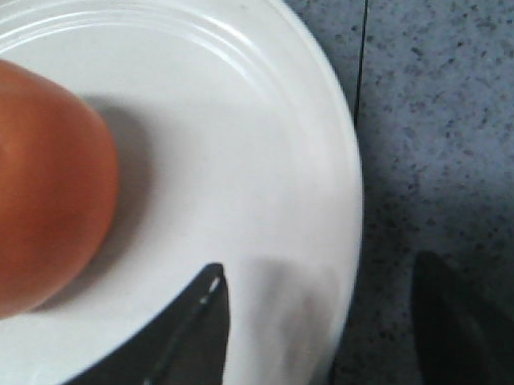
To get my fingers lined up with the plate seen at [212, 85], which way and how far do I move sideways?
Estimate: 3.6 centimeters left.
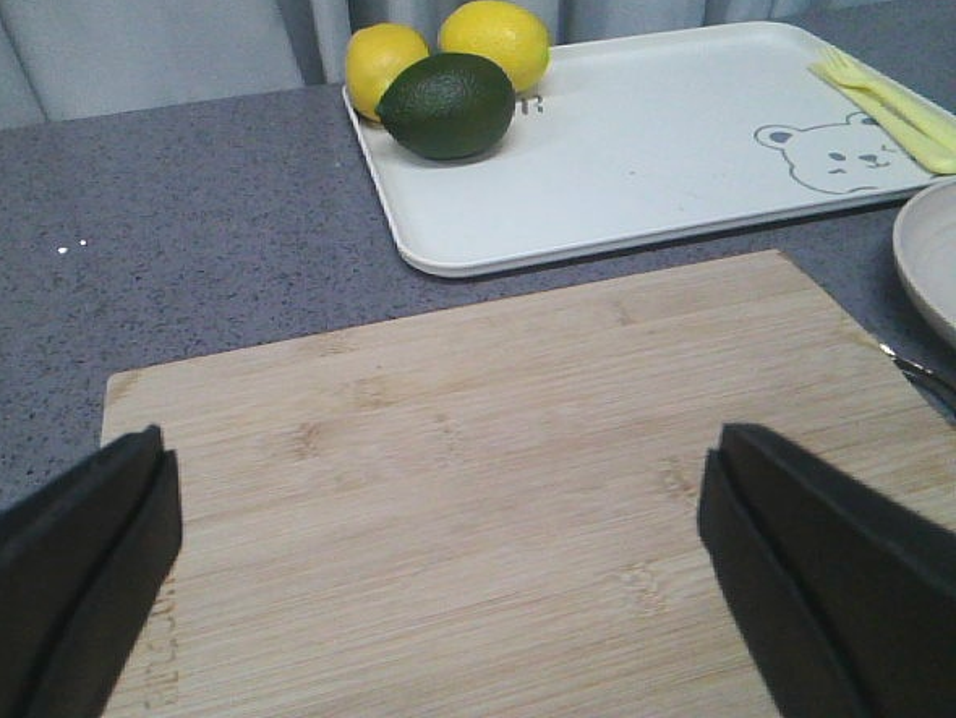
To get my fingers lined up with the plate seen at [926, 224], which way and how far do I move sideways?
Estimate: 25.4 centimeters right.
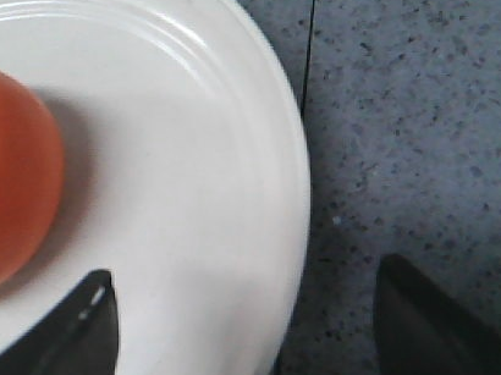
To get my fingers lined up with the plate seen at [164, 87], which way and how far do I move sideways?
Estimate: 2.6 centimeters left.
